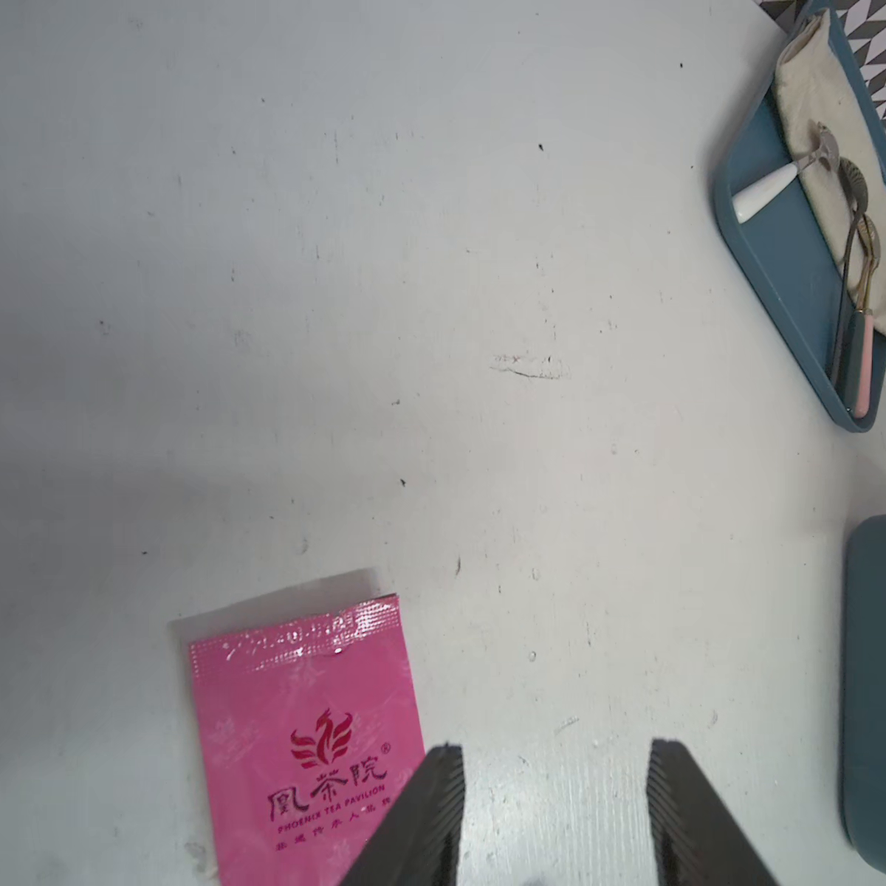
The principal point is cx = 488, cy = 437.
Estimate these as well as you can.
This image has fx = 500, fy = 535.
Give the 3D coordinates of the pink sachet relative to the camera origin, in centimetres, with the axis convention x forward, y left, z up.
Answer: 14.4, 5.9, -6.8
